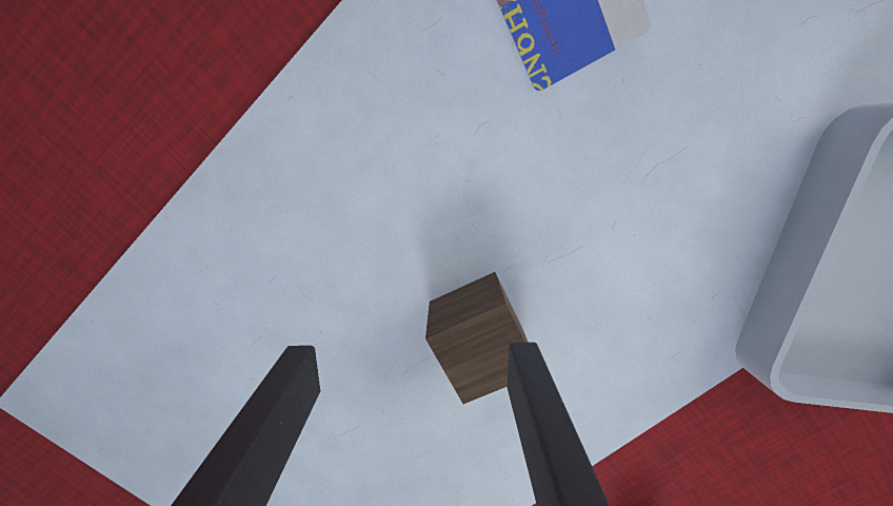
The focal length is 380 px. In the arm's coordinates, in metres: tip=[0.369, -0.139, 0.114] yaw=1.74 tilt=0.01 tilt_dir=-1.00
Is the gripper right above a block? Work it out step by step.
Block: pixel (474, 336)
Spot straight below the gripper: (426, 277)
Offset right in the image ≈ 0.022 m
Offset up in the image ≈ -0.013 m
Image right, in the arm's axes = (cos(yaw), sin(yaw)) = (cos(1.74), sin(1.74)) = (-0.168, 0.986)
Image up, in the arm's axes = (-sin(yaw), cos(yaw)) = (-0.986, -0.168)
Move = offset right * image right + offset up * image up = 0.022 * (-0.168, 0.986) + (-0.013) * (-0.986, -0.168) = (0.009, 0.024) m
Target = tip + move = (0.369, -0.139) + (0.009, 0.024) = (0.378, -0.115) m
Distance to move = sqrt(0.009^2 + 0.024^2) = 0.026 m
Lined up (within 0.02 m)? 0.026 >= 0.02, so no
